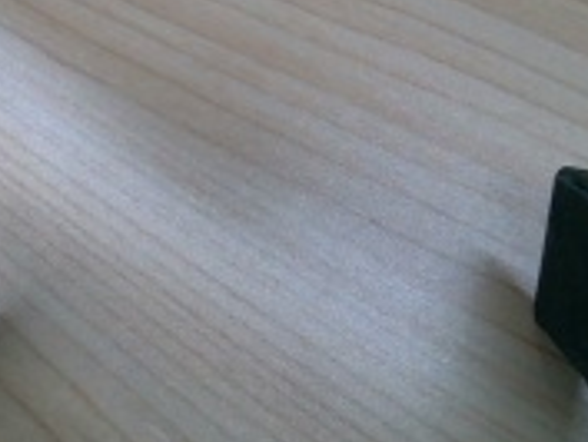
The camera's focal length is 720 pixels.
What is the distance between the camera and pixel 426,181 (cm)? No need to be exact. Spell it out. Twelve centimetres.
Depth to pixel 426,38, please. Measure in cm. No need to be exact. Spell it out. Thirteen centimetres.
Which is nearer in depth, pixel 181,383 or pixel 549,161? Pixel 181,383.
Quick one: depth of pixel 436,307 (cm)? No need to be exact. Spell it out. Eleven centimetres.
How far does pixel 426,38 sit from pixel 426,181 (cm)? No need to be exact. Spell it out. Three centimetres.
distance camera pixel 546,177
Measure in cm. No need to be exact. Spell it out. Twelve centimetres.
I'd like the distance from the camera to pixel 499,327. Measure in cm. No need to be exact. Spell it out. Eleven centimetres.
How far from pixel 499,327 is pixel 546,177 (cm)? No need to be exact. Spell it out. Three centimetres.
